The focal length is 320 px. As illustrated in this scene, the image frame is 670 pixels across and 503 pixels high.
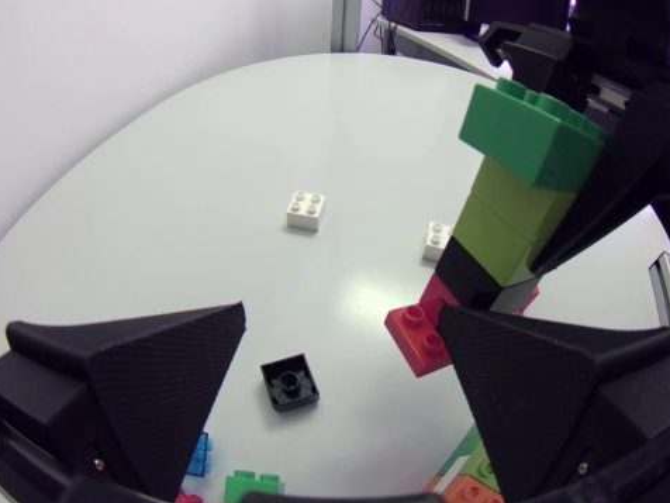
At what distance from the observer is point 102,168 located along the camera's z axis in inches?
14.67

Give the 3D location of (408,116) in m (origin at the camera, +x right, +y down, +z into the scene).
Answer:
(0.118, -0.215, 0.470)

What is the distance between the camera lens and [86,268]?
0.868 ft

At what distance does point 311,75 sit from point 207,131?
27.0 centimetres

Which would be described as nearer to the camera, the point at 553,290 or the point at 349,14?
the point at 553,290

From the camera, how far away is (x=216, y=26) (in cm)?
55.3

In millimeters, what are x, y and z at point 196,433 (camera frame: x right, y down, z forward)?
(-38, 51, 72)

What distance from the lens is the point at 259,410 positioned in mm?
201

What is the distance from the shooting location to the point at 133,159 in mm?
383

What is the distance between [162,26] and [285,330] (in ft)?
1.968

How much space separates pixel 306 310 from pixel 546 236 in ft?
0.647

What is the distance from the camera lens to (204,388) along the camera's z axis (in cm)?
7.9

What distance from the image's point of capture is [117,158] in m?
0.386

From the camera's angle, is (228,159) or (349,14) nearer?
(228,159)

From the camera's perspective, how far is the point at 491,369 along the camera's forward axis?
3.01 inches

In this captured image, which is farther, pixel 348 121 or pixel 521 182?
pixel 348 121

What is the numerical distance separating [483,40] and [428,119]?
0.359m
